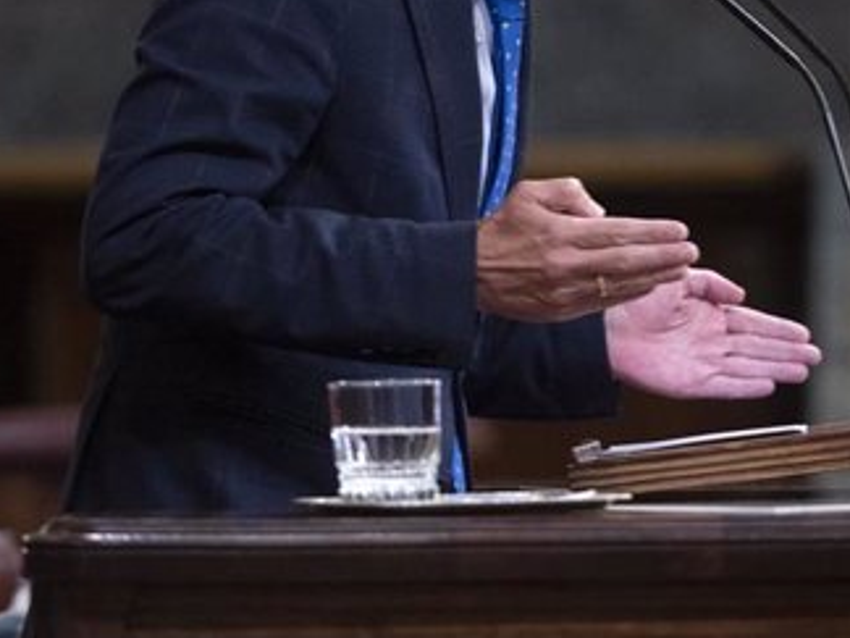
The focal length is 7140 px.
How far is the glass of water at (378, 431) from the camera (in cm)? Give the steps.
Edges: (385, 378), (385, 501)
Actual span ~ 7.4 cm
Span in the image = 501 - 378 = 123 px
Depth = focal length * actual span / span in the image = 7140 * 7.4 / 123 = 429.6 cm
